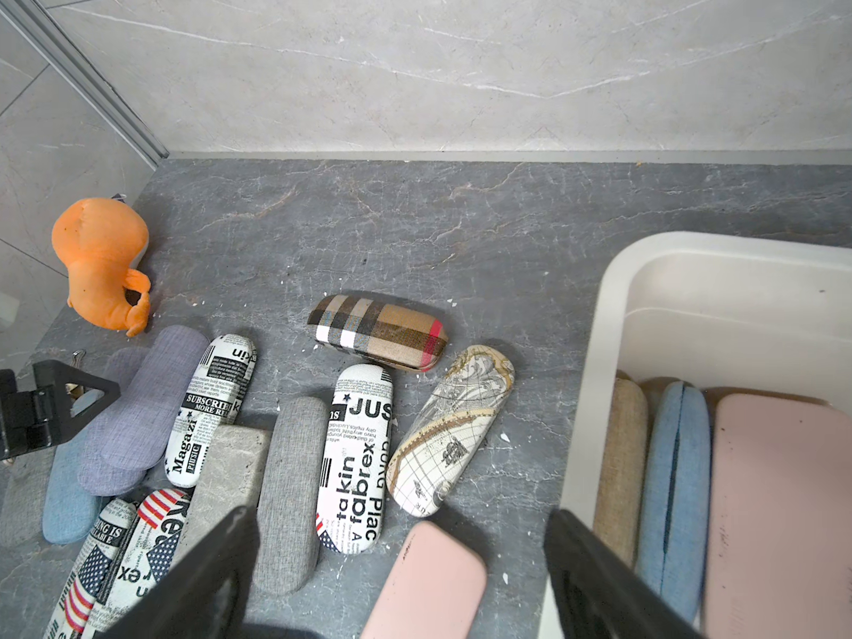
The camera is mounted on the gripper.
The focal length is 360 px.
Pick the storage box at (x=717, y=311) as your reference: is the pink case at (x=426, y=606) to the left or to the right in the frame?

left

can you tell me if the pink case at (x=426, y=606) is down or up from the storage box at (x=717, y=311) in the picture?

down

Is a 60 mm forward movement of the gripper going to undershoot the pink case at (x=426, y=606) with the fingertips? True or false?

true

